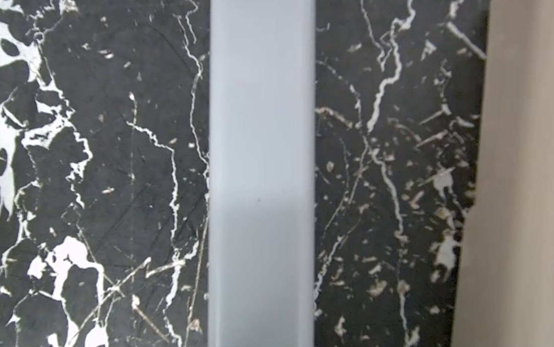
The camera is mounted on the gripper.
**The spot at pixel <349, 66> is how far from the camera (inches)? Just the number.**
4.8

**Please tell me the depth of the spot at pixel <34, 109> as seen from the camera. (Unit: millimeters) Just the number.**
131

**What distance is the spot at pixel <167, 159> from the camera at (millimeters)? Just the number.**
123

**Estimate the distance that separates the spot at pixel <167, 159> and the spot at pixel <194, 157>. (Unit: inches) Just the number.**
0.4

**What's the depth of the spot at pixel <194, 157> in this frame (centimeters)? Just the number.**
12.2

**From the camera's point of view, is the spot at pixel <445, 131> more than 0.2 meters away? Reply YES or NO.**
NO

